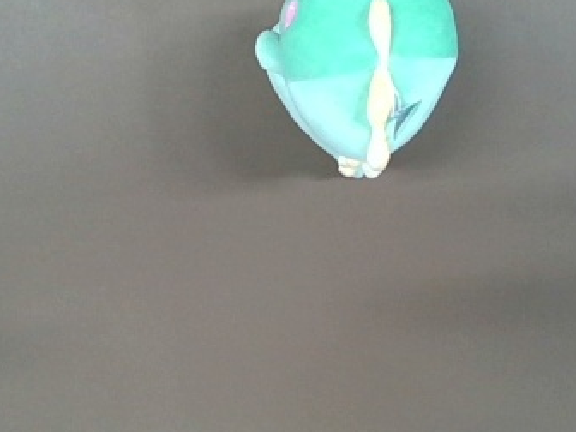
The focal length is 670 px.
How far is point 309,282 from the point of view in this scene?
0.579 m

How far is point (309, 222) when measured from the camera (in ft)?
1.859

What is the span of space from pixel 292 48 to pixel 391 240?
238 mm

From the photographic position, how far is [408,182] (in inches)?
22.03

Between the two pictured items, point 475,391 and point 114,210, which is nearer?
point 114,210

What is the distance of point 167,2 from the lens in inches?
20.63

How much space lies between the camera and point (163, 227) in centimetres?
56.6

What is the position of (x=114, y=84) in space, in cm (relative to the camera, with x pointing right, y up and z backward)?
(-14.3, 10.7, -53.8)

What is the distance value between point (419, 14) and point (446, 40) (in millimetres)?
23

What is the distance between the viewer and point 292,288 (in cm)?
58.0

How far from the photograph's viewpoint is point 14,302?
0.581 metres

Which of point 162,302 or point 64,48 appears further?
point 162,302

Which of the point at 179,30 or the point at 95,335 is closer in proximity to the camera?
the point at 179,30

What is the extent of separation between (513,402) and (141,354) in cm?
34.0

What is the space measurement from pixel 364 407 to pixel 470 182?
0.224 metres

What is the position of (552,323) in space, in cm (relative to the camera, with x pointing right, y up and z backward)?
(23.2, -9.4, -58.9)

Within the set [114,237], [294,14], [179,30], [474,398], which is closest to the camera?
[294,14]

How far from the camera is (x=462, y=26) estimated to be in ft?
1.744

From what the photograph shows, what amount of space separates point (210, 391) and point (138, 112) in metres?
0.258

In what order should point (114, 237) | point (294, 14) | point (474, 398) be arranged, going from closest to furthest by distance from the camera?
point (294, 14) < point (114, 237) < point (474, 398)

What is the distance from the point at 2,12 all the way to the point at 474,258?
44.0 cm

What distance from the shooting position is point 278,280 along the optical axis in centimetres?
57.8

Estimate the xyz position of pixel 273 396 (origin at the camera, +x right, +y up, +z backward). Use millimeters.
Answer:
(-14, -166, -604)
